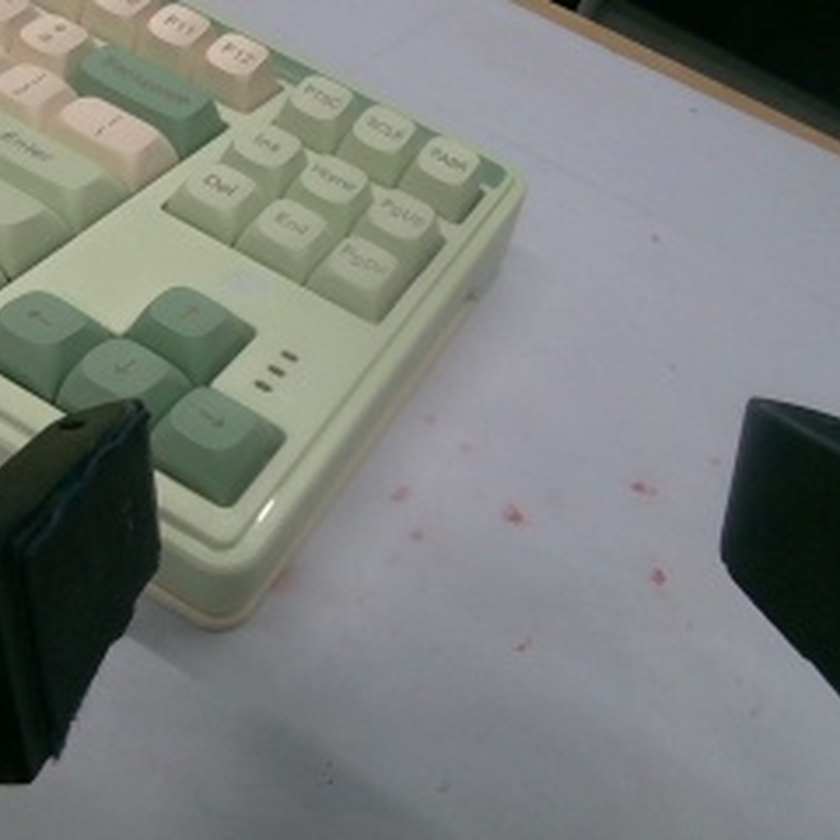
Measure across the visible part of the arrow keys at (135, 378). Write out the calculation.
True size ~ 2.0 cm
Edge pixels: (73, 373), (188, 383)
Size in the image = sqrt((188 - 73)**2 + (383 - 373)**2) = 115 px
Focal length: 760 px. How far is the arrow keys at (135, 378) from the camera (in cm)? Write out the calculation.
Depth = focal length * true size / size in the image = 760 * 2.0 / 115 = 13.2 cm
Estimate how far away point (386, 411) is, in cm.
17.3
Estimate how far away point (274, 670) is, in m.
0.140
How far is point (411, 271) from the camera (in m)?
0.179
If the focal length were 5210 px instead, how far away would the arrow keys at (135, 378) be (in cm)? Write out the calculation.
Depth = focal length * true size / size in the image = 5210 * 2.0 / 115 = 90.6 cm
